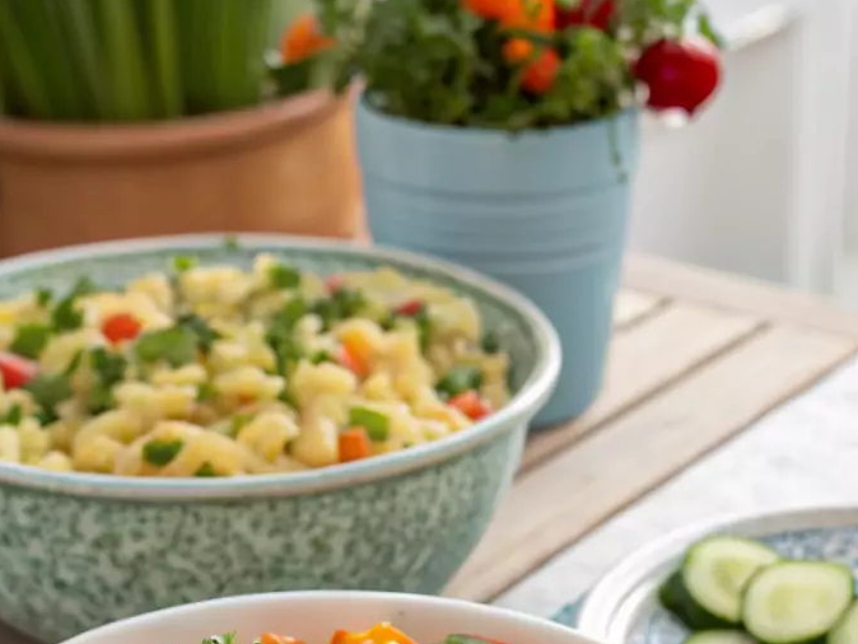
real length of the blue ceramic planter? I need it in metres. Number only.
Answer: 0.13
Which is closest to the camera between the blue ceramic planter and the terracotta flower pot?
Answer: blue ceramic planter
